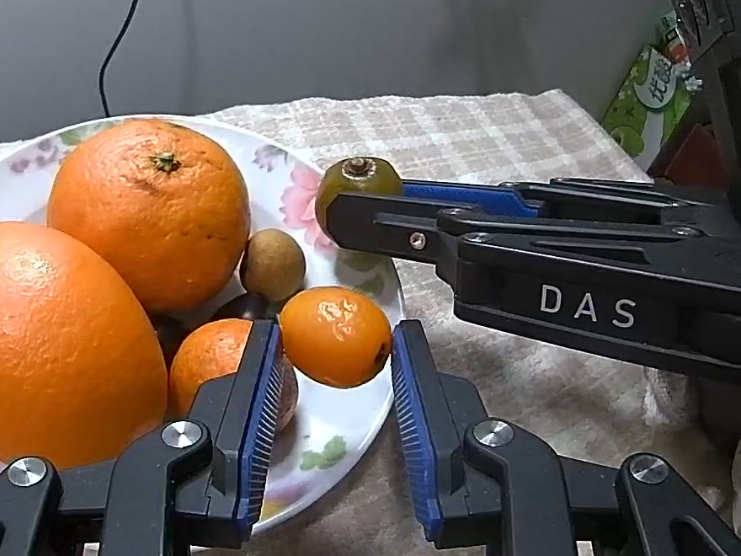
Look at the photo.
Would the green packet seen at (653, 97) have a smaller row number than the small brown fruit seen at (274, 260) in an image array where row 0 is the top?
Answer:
yes
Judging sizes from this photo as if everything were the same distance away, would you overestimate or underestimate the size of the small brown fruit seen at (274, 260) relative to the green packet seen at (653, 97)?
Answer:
overestimate
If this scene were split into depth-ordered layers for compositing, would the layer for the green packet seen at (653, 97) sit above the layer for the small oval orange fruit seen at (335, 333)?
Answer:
no
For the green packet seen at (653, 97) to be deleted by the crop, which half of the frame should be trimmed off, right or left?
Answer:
right
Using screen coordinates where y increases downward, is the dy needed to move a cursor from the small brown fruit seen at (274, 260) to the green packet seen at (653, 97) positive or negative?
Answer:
negative
